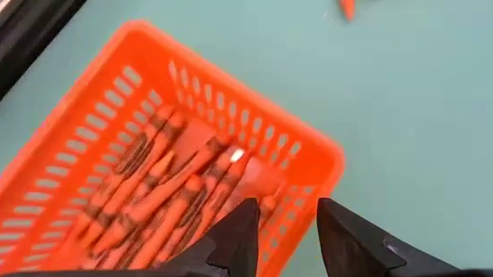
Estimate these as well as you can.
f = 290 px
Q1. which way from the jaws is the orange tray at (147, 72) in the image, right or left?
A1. left

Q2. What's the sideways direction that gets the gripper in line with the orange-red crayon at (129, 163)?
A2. left

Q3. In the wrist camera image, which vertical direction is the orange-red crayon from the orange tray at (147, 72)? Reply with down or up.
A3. down

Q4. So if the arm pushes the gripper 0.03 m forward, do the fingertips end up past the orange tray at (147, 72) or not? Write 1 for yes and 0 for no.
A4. 0

